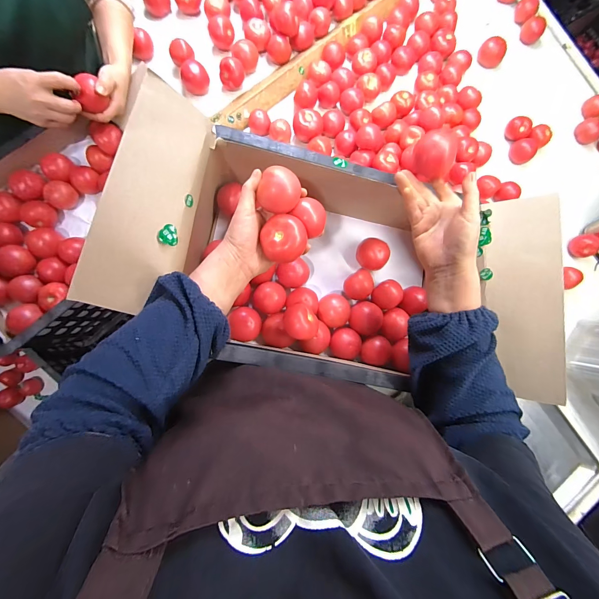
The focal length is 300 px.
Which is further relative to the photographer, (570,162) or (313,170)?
(570,162)

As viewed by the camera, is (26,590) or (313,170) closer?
(26,590)

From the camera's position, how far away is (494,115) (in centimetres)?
86.4

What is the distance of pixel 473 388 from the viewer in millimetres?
361

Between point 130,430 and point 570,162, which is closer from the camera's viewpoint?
point 130,430

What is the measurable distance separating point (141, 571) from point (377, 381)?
0.328 metres

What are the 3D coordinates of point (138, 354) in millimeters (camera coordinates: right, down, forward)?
(-163, 56, 306)

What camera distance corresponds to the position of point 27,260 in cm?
62.2

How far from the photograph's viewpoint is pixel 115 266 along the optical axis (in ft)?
1.161

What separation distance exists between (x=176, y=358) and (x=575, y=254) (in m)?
1.018

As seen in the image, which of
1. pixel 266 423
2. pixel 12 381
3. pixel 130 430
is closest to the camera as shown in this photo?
pixel 266 423

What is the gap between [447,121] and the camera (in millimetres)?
746

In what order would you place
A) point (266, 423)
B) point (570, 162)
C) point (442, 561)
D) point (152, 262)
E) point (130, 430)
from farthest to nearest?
point (570, 162) → point (152, 262) → point (130, 430) → point (266, 423) → point (442, 561)

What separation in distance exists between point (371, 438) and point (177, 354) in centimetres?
21.5

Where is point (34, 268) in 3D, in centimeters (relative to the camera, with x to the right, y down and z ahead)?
(-55.6, -6.6, 63.2)

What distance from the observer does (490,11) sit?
86.6 cm

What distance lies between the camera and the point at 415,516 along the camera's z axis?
20.9 centimetres

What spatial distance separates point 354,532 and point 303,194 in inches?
14.53

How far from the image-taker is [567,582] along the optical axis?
179 millimetres

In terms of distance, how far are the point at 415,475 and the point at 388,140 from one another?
29.49 inches

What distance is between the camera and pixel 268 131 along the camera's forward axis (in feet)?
2.353

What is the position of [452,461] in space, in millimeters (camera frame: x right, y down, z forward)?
(129, 136, 249)

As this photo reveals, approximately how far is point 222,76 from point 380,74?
15.96 inches
